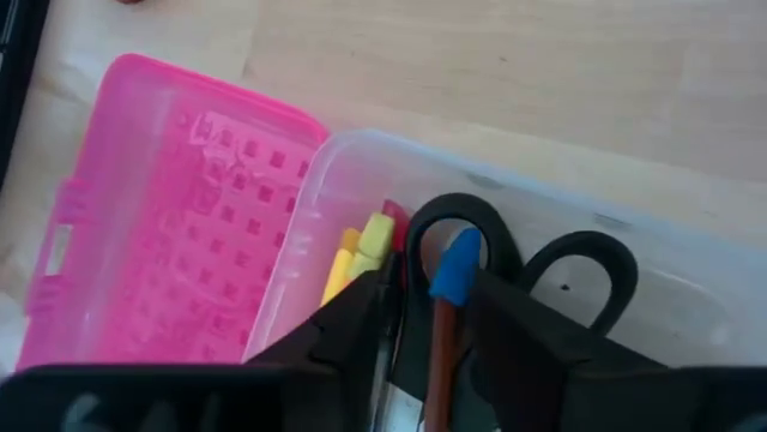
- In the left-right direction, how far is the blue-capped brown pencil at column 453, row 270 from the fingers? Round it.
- right by 1 centimeter
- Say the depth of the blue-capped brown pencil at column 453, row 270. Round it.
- 11 centimeters
